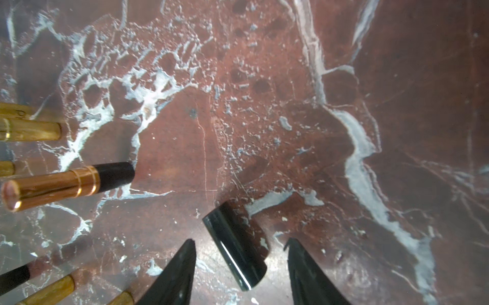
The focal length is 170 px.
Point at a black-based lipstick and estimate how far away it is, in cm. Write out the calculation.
Position in the image: (66, 184)
Edges: (65, 171), (71, 197)
Size in the image = √((71 − 65)² + (197 − 171)²) = 27 px
Physical size ≈ 1.6 cm
Distance = focal length × physical size / size in the image = 170 × 1.6 / 27 = 10.1 cm
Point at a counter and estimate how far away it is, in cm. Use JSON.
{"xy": [264, 106], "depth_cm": 11.3}
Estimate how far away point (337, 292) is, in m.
0.060
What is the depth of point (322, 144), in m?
0.103
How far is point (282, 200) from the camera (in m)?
0.112
